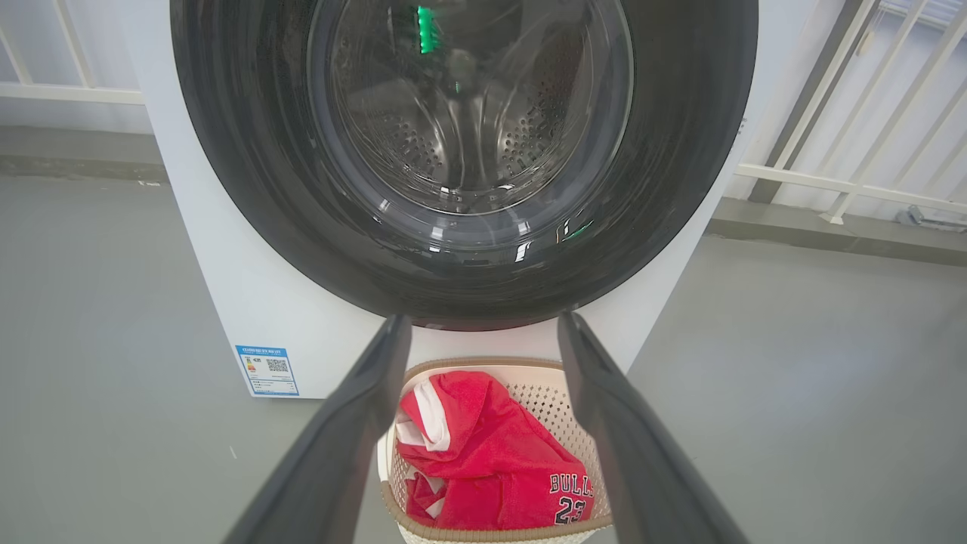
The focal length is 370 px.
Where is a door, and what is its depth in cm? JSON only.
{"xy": [680, 151], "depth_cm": 35.4}
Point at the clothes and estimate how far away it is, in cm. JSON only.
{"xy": [491, 454], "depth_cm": 47.6}
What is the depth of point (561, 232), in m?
0.428
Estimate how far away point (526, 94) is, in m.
0.375
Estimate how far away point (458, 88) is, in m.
0.372
